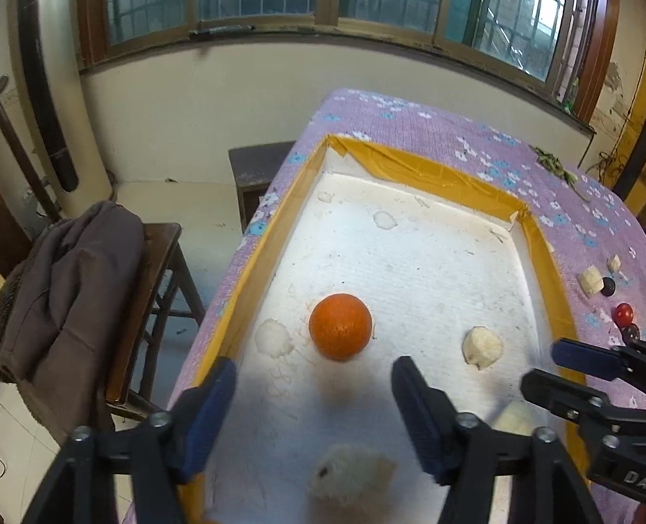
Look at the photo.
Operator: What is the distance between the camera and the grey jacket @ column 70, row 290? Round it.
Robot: 38 centimeters
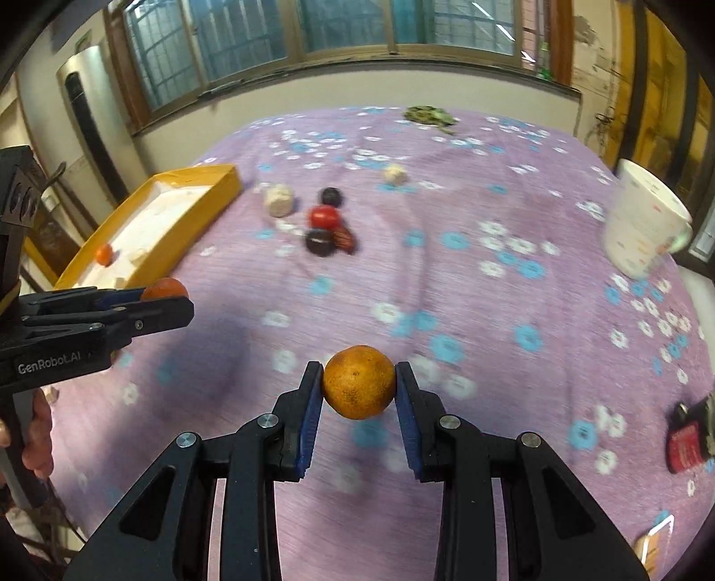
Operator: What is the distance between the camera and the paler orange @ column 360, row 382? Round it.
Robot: 10 centimeters
